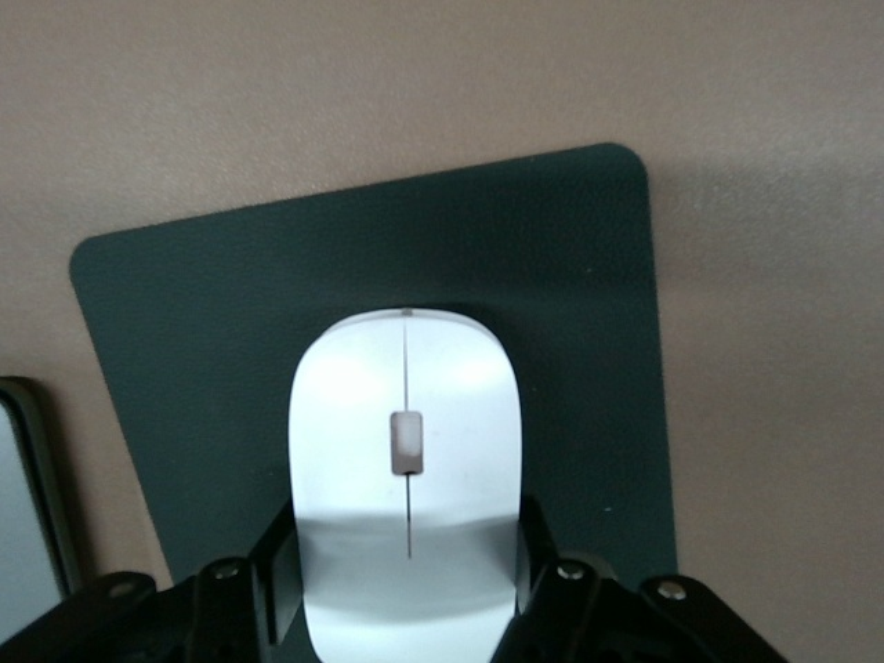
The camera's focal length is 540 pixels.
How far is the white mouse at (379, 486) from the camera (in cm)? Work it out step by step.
Real size ≈ 5.8 cm
Endpoints: (292, 486), (520, 486)
Size in the image = 520 - 292 = 228 px
Distance = focal length × real size / size in the image = 540 × 5.8 / 228 = 13.7 cm
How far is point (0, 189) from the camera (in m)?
0.145
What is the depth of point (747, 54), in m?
0.135
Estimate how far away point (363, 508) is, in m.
0.135
